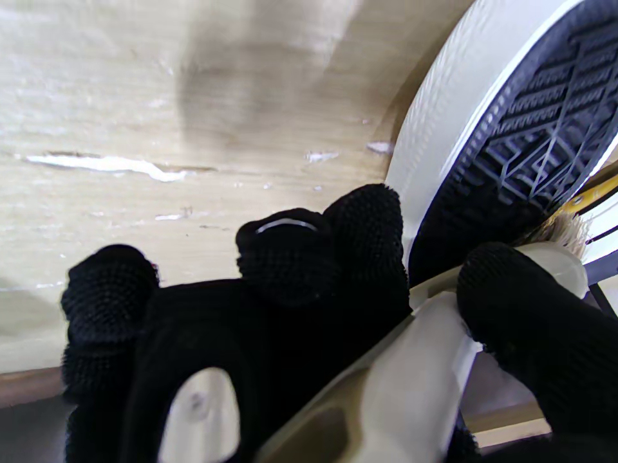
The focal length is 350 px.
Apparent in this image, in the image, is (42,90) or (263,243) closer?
(263,243)

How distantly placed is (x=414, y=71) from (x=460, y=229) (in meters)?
0.063

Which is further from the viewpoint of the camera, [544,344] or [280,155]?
[280,155]

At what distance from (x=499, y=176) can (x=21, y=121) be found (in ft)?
0.543

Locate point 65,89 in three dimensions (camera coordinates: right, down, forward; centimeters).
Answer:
(-7.8, -4.6, 10.7)

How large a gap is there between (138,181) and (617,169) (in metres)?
0.300

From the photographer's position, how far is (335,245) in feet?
0.247

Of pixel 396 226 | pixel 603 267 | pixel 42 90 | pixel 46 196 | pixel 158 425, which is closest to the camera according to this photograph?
pixel 158 425

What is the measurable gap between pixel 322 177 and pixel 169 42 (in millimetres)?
99

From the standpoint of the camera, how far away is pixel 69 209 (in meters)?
0.157

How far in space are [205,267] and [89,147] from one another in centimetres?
13.0

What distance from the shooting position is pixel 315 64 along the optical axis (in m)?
0.122

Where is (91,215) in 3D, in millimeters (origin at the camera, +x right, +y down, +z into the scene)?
(-105, -8, 164)

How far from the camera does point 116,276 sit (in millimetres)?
69

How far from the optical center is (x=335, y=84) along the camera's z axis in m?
0.132

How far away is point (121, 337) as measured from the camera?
0.231 feet

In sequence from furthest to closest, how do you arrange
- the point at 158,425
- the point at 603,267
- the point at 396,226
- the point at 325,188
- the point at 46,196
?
the point at 603,267 > the point at 325,188 > the point at 46,196 > the point at 396,226 > the point at 158,425

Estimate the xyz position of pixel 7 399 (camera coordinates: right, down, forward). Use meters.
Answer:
(-0.335, 0.186, 0.369)

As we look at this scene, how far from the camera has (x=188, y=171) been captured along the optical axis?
15.4cm

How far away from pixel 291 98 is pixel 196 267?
151 mm

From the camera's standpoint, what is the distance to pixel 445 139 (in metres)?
0.114

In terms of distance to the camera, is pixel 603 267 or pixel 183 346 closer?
pixel 183 346

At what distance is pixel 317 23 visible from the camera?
0.359 feet
